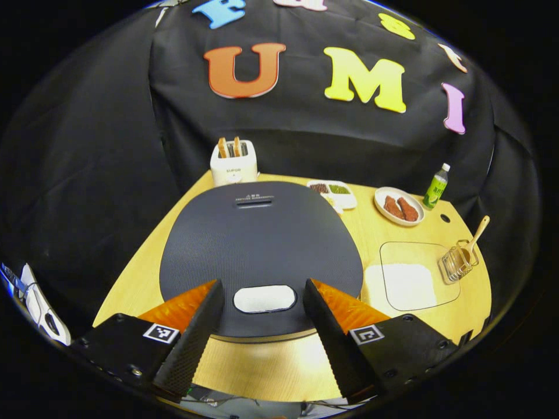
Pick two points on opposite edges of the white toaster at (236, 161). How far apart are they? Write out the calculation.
Actual span ≈ 11.1 cm
Opposite edges: (210, 165), (256, 159)
Apparent span = sqrt((256 - 210)^2 + (165 - 159)^2) = 46 px
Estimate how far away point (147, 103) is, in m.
0.503
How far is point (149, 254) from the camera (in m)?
0.371
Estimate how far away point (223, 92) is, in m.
0.537
